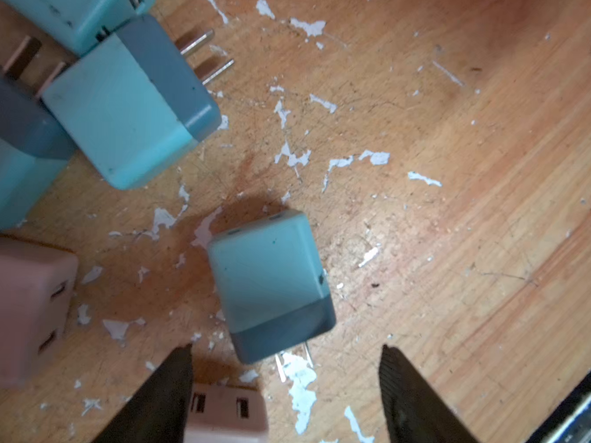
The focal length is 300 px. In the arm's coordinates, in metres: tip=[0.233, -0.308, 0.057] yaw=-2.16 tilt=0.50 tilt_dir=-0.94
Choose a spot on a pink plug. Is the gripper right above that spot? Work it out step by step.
Pink plug: pixel (225, 426)
Spot straight below the gripper: (275, 338)
Error right in the image ~ -0.019 m
Error up in the image ~ -0.031 m
Image right, in the arm's axes = (cos(yaw), sin(yaw)) = (cos(-2.16), sin(-2.16)) = (-0.556, -0.831)
Image up, in the arm's axes = (-sin(yaw), cos(yaw)) = (0.831, -0.556)
Move = error right * image right + error up * image up = -0.019 * (-0.556, -0.831) + (-0.031) * (0.831, -0.556) = (-0.015, 0.033) m
New position = tip + move = (0.233, -0.308) + (-0.015, 0.033) = (0.218, -0.275) m
Distance to move = sqrt((-0.015)**2 + 0.033**2) = 0.036 m
Lined up (within 0.02 m)? 0.036 >= 0.02, so no
